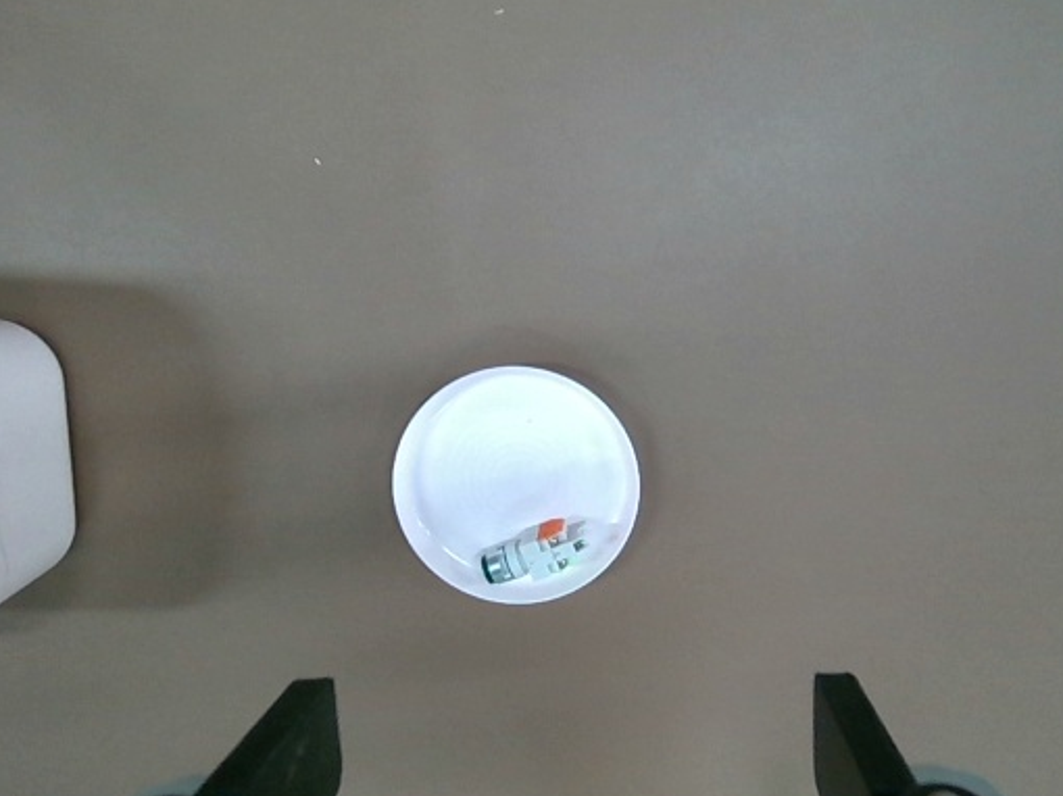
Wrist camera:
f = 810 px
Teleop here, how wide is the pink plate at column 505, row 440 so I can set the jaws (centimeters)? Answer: 18.6
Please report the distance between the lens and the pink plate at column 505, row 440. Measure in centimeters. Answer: 61.2
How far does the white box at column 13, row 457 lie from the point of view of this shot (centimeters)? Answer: 52.8
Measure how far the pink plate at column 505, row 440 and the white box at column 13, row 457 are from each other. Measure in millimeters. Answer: 324
